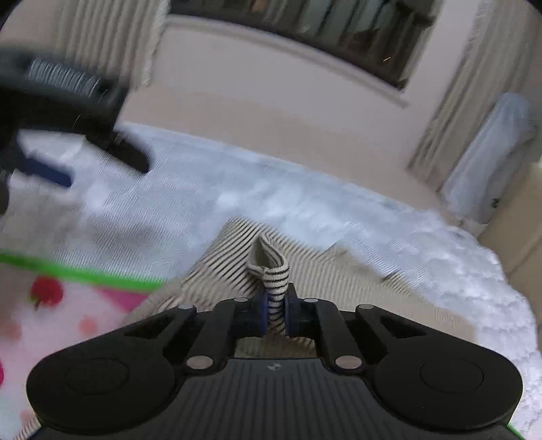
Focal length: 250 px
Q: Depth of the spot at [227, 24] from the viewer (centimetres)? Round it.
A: 84
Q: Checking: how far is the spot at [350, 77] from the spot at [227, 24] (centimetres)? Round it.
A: 62
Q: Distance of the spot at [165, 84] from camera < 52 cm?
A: No.
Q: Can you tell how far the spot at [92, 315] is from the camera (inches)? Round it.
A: 5
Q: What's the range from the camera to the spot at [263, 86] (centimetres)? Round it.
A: 103
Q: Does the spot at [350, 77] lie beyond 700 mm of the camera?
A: Yes.
